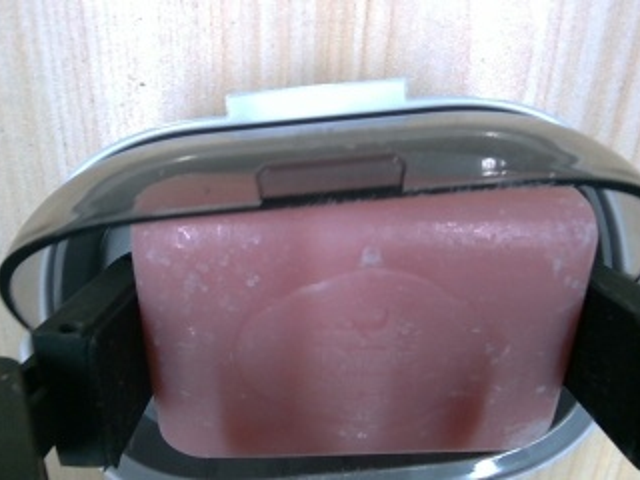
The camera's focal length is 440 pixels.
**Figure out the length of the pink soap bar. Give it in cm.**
7.6

